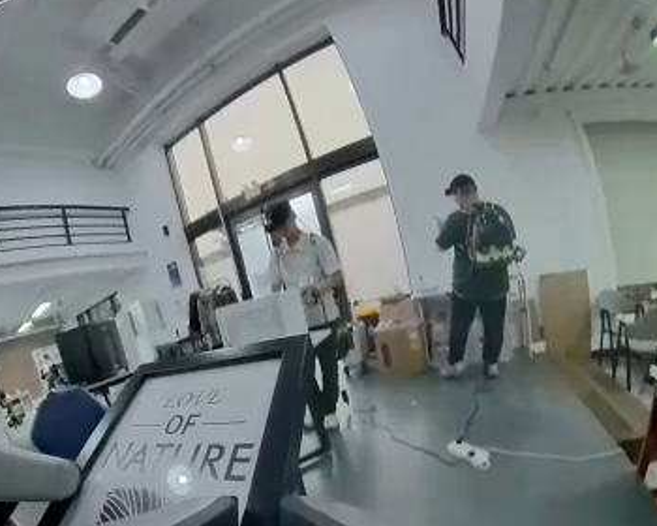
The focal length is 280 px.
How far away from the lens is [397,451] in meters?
1.417

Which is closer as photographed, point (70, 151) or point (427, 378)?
point (427, 378)

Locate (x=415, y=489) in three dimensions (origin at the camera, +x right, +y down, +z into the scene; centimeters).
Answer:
(47.9, 101.2, 107.6)

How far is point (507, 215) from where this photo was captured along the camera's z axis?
2.235 m

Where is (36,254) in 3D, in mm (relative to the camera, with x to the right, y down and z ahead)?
(-3978, -448, 2781)

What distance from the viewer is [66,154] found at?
372.7cm

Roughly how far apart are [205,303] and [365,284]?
88.78 inches

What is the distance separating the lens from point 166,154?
4.643 metres

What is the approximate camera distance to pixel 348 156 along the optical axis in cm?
378.6

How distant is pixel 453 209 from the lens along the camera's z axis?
3.279 meters

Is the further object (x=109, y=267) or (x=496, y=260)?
(x=109, y=267)

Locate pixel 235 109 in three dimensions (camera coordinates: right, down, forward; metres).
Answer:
(-1.310, -2.458, 4.295)

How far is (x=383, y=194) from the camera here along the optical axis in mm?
3709

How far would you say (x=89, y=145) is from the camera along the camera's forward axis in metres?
3.956

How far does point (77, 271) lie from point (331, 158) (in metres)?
4.012

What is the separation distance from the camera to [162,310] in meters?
4.289

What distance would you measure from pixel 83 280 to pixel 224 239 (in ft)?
8.271

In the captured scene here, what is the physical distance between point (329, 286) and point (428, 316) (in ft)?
4.996

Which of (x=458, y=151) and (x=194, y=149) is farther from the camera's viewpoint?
(x=194, y=149)

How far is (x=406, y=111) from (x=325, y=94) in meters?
1.135

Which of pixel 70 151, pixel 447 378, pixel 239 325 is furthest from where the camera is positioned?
pixel 70 151

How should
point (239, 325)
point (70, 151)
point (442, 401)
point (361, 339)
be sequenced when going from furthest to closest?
point (70, 151) → point (361, 339) → point (442, 401) → point (239, 325)

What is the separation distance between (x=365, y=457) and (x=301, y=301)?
983mm
